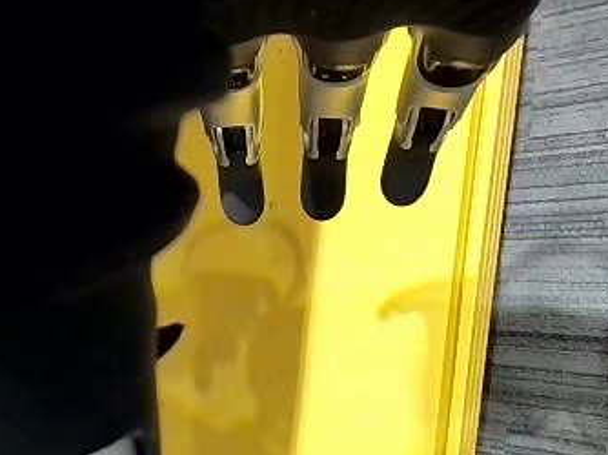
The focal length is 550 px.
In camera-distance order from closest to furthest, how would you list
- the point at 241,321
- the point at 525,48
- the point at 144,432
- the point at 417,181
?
the point at 144,432
the point at 417,181
the point at 241,321
the point at 525,48

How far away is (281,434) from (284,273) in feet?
0.47

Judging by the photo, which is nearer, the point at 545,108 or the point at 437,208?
the point at 437,208

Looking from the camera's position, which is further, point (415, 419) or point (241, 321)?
point (241, 321)

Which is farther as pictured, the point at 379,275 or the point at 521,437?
the point at 521,437

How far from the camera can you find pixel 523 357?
56.5cm

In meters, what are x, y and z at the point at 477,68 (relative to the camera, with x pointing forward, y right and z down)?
(0.107, 0.032, -0.029)

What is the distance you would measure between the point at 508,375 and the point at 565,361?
0.187 feet

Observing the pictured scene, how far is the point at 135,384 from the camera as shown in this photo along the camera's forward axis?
2.47 inches

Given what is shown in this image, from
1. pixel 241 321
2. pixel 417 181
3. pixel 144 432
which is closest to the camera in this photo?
pixel 144 432

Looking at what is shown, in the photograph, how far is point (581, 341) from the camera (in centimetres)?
54.0

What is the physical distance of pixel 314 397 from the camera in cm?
46.2

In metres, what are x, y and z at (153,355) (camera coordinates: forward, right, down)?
(0.068, -0.019, 0.016)

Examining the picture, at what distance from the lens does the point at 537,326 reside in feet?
1.85

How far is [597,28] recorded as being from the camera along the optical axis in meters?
0.57

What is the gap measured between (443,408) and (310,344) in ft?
0.41

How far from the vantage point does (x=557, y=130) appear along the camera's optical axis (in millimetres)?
582

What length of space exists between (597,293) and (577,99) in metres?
0.20

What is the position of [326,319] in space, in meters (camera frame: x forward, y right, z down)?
(0.466, 0.018, 0.079)

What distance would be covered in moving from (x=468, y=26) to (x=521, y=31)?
0.01 m

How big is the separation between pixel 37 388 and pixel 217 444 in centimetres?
49.3

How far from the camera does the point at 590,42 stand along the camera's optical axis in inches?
22.66

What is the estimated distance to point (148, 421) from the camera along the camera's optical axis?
0.217ft
